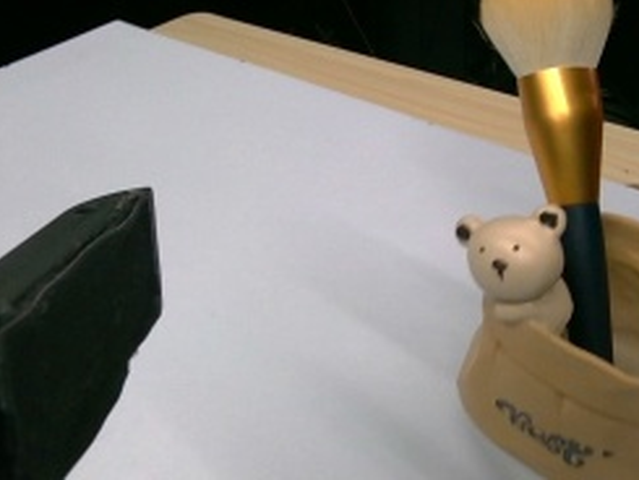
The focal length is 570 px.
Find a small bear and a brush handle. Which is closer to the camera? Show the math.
Small bear: at (515, 251), depth ~ 16.2 cm
Brush handle: at (585, 238), depth ~ 18.3 cm
Comparison: 16.2 < 18.3
Closer to the camera: small bear
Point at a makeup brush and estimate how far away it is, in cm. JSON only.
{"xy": [546, 3], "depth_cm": 18.2}
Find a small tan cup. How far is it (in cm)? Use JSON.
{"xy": [601, 421], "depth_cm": 16.6}
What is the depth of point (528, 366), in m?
0.174
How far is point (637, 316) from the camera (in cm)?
21.2
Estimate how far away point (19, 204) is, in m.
0.362
